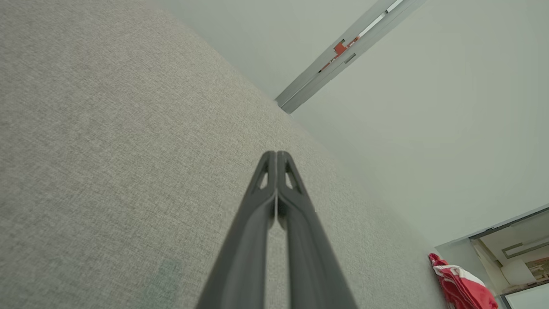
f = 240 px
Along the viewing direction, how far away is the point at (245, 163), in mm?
Approximately 254 mm.
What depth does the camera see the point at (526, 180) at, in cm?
Approximately 82.3 cm.
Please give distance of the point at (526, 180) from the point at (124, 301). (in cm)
Approximately 120.0 cm.
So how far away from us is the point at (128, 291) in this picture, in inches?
Approximately 5.2 in.
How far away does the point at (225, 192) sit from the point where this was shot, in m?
Approximately 0.215 m.
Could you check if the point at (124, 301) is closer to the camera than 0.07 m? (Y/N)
N.
